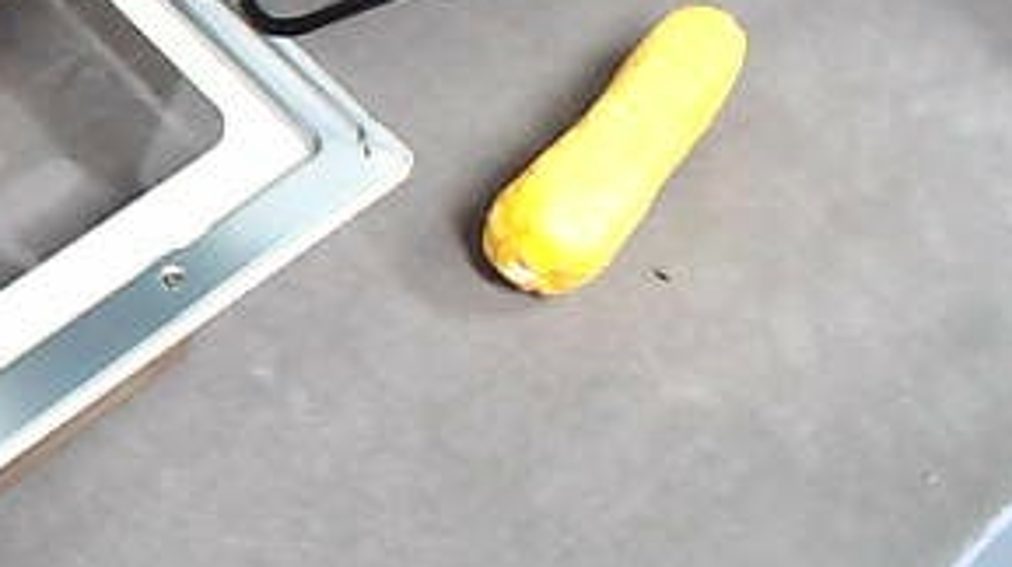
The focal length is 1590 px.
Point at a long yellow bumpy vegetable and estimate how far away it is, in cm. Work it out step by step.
Position in the image: (576, 201)
Opposite edges: (585, 116), (659, 185)
Size in the image = sqrt((659 - 585)^2 + (185 - 116)^2) = 101 px
Real size ≈ 3.2 cm
Distance = focal length * real size / size in the image = 1590 * 3.2 / 101 = 50.4 cm
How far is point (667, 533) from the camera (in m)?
0.484
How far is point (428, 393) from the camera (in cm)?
49.3
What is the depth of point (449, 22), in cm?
56.0
